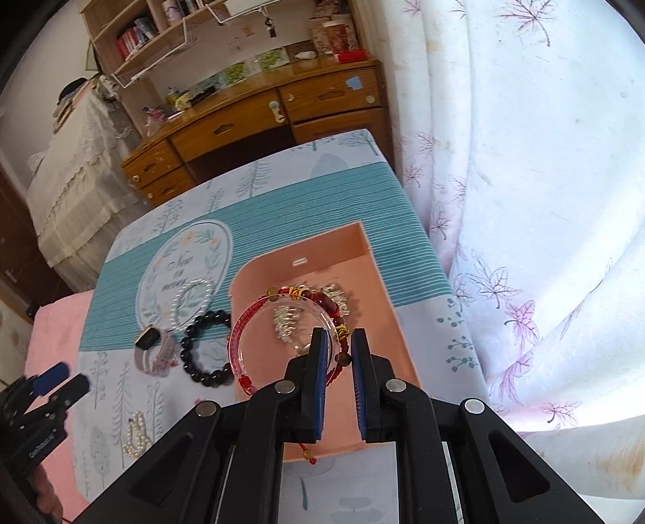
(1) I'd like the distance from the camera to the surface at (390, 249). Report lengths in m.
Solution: around 0.262 m
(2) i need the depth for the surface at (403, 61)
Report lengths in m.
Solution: around 0.410 m
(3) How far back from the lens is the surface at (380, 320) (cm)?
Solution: around 21.8 cm
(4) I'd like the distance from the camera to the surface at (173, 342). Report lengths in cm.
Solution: around 26.1 cm
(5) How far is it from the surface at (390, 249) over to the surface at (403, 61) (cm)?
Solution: around 46.1 cm
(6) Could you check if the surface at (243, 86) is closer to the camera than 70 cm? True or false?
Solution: false
